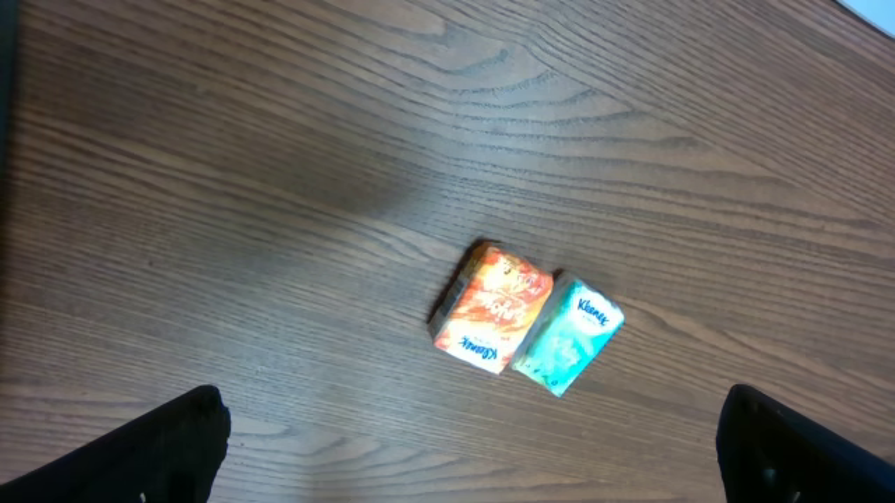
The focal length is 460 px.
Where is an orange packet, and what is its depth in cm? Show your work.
Pixel: (498, 292)
Endpoints: (460, 358), (519, 258)
Span in pixels = √((519 − 460)² + (358 − 258)²) = 116 px
True span ≈ 7.5 cm
Depth = focal length × true span / span in pixels = 460 × 7.5 / 116 = 29.7 cm
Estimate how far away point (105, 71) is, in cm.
23.4
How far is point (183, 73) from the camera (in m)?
0.240
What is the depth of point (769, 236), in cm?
34.1
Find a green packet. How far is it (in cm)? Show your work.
Pixel: (579, 322)
Endpoints: (538, 382), (597, 290)
Span in pixels = √((597 − 538)² + (382 − 290)²) = 109 px
True span ≈ 7.4 cm
Depth = focal length × true span / span in pixels = 460 × 7.4 / 109 = 31.2 cm
